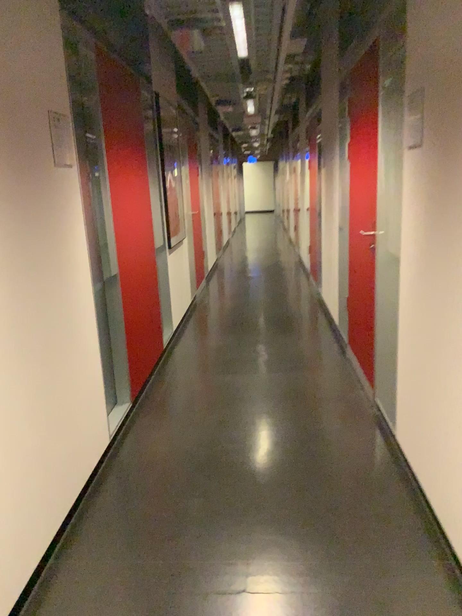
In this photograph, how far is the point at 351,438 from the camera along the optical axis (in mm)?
2791

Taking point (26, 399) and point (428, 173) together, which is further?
point (428, 173)

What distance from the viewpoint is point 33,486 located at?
5.98 ft

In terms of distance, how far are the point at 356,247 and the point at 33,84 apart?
7.56 feet

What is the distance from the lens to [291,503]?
2.25 meters

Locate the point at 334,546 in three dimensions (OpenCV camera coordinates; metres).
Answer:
(0.40, 0.94, 1.97)

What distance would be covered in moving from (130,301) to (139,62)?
1.66m

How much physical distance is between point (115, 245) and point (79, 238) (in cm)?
73

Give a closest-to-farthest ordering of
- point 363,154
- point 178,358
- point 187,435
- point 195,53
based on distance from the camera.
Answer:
point 187,435, point 363,154, point 195,53, point 178,358

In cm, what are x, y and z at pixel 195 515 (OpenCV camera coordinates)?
(-15, 92, 220)

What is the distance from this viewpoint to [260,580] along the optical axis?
1.83 m

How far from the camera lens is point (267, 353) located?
166 inches

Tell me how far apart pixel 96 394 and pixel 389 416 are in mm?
1522

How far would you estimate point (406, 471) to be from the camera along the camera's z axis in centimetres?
239

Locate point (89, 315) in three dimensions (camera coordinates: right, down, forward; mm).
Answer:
(-682, 68, 2477)

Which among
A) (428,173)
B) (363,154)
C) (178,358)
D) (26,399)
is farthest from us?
(178,358)

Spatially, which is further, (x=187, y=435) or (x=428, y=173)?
(x=187, y=435)

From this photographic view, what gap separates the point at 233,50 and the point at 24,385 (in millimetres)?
2727

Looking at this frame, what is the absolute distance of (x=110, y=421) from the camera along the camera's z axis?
2.83m

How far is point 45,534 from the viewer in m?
1.94

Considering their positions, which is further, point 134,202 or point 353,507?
point 134,202

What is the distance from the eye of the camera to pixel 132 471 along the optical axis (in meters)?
2.56

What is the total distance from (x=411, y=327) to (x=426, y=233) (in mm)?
424
